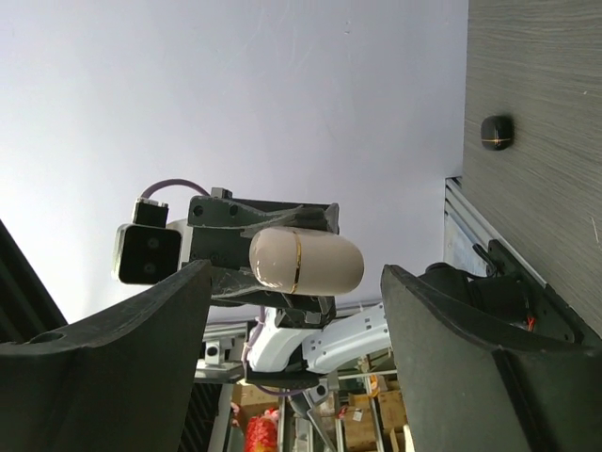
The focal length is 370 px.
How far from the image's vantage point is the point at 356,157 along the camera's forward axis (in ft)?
2.311

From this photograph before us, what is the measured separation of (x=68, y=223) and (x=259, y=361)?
1.667ft

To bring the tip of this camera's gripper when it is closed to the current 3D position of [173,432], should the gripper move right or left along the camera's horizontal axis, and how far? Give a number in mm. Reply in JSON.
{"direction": "left", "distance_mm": 33}

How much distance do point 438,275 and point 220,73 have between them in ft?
1.559

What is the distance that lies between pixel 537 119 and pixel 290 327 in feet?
1.188

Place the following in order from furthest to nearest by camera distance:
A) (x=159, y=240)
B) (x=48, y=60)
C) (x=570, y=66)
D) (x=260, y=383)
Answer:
(x=48, y=60) > (x=260, y=383) > (x=570, y=66) > (x=159, y=240)

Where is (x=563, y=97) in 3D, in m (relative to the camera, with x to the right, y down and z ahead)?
(0.256, -0.125, 0.357)

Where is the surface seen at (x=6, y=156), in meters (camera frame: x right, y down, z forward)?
(-0.547, -0.127, 0.673)

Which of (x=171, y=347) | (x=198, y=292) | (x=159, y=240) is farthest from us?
(x=159, y=240)

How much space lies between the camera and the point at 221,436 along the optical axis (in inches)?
162.56

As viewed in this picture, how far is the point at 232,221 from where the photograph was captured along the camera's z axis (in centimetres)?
22.9

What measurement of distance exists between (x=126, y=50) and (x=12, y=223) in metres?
0.436

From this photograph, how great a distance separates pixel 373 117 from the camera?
668 millimetres

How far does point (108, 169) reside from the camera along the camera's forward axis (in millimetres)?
690

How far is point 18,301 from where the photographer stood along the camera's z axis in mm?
2055

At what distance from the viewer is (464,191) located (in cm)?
65.3

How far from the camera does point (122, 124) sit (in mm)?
652

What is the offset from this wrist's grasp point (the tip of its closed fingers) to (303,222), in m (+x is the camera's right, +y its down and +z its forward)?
(0.003, -0.019, 0.016)

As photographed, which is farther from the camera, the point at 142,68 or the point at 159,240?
the point at 142,68

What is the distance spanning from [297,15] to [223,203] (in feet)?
1.590

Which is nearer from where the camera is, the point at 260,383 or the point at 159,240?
the point at 159,240

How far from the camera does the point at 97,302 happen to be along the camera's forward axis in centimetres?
84.2

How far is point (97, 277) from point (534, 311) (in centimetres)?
81.9

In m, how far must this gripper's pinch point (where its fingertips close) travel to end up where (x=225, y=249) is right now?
0.114

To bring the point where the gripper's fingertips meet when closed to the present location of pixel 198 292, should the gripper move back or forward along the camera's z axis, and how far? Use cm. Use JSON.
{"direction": "back", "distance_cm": 2.4}

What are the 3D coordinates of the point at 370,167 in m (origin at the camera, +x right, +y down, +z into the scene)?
(0.131, -0.113, 0.715)

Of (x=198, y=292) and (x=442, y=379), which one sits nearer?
(x=442, y=379)
